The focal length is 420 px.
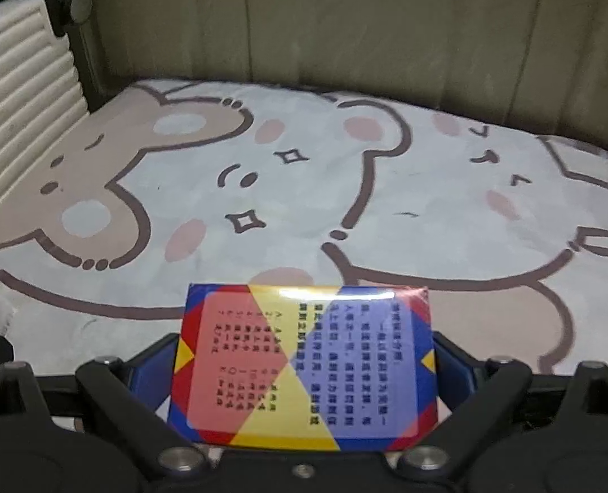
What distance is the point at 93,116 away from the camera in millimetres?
507

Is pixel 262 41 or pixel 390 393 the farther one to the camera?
pixel 262 41

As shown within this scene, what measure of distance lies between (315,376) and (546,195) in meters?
0.381

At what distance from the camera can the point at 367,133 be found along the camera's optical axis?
44.6cm

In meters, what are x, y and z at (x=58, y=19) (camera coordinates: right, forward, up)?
(-0.314, 0.412, 0.287)

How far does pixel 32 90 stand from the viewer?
41.2 cm

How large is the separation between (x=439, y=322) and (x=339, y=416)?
0.676 feet

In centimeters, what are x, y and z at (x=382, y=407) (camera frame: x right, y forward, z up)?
(2.2, 10.9, -4.5)

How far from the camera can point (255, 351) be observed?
4.77 inches

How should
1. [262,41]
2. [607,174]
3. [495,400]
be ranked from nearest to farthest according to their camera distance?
[495,400], [607,174], [262,41]

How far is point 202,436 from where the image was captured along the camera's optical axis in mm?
107

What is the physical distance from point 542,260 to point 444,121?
0.212 metres

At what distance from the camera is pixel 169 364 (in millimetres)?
118

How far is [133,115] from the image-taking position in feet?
1.614

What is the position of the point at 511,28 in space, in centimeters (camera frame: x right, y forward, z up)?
(23.5, 39.0, 24.8)

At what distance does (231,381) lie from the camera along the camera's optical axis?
0.116 m

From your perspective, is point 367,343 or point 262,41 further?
point 262,41

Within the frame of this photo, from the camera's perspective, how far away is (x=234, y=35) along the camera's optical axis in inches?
19.59

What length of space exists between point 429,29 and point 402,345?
431 mm

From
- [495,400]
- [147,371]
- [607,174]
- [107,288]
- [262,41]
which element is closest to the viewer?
[495,400]

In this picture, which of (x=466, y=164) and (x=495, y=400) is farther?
(x=466, y=164)

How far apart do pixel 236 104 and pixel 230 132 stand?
0.057 metres

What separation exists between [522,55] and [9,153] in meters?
0.619
